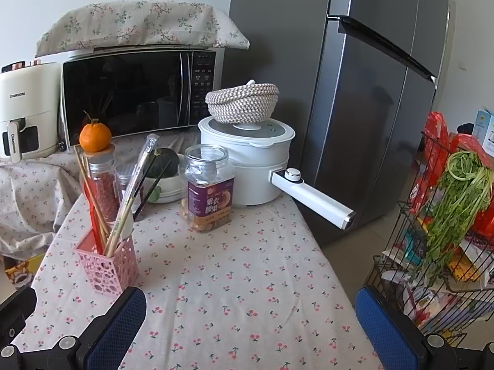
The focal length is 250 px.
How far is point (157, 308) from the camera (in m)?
0.36
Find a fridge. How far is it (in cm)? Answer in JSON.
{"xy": [347, 28], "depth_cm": 47.2}
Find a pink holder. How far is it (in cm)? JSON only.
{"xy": [110, 276], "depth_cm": 33.3}
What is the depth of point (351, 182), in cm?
83.0
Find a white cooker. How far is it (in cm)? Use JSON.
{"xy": [258, 148], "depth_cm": 51.8}
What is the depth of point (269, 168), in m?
0.56
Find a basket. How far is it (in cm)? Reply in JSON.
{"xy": [251, 102], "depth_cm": 51.3}
